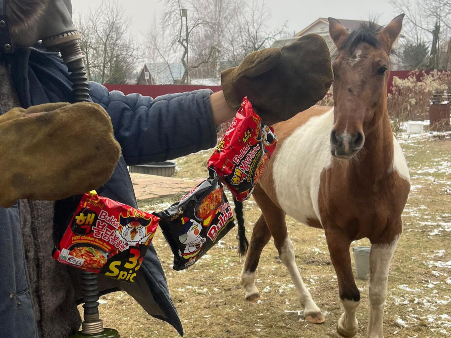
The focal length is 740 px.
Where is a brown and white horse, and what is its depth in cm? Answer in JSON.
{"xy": [340, 182], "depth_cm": 308.4}
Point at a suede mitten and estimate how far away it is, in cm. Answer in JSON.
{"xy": [31, 153], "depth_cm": 113.1}
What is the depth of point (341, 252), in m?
3.170
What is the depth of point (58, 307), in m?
1.410
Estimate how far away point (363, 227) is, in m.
3.084
